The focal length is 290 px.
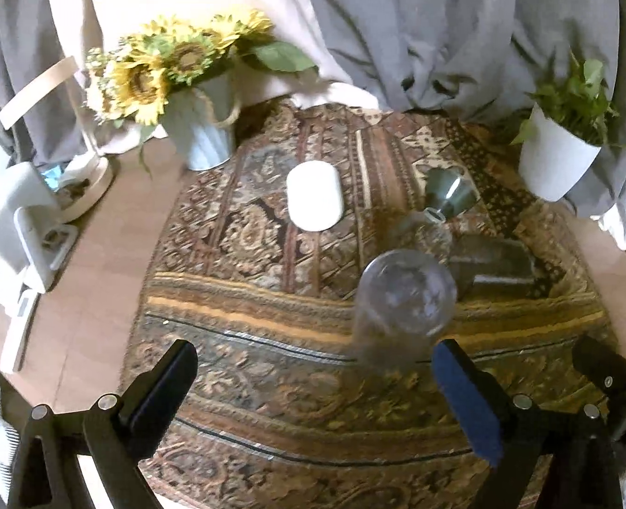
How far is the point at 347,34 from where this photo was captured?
1.343 ft

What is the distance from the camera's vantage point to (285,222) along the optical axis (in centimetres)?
37.3

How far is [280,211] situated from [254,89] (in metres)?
0.27

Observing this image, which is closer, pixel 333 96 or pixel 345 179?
pixel 345 179

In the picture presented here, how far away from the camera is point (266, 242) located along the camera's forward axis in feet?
1.16

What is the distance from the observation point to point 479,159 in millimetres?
447

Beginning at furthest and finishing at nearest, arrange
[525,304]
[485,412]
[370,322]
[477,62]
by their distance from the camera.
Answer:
1. [477,62]
2. [525,304]
3. [370,322]
4. [485,412]

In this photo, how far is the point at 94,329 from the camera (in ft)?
0.96

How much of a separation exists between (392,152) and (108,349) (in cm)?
52.3

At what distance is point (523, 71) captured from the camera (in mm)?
340

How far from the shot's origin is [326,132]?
19.69 inches

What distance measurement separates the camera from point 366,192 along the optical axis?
40.0cm

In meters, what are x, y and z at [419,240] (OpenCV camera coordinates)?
(0.134, -0.019, 0.345)

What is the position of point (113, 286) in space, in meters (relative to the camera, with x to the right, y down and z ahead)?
(-0.281, 0.043, 0.330)

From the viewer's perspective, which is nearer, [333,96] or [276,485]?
[276,485]

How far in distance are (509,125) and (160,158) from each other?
71.4cm

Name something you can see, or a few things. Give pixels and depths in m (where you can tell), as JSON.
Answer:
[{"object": "patterned cloth", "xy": [272, 317], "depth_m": 0.296}, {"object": "green cup", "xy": [451, 193], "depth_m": 0.328}, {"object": "white cup", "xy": [314, 196], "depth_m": 0.327}, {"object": "sunflower vase", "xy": [202, 135], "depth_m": 0.396}, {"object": "clear plastic cup", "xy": [404, 303]}]

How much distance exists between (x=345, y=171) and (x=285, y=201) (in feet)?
0.36
